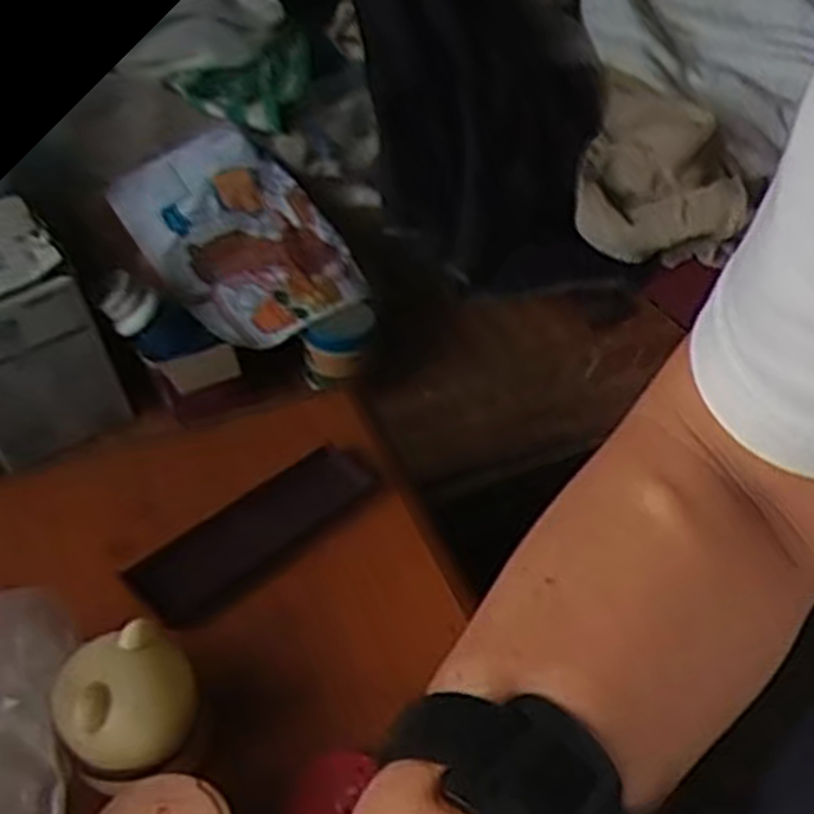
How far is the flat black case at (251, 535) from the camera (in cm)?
61.7
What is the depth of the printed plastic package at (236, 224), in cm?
90.8
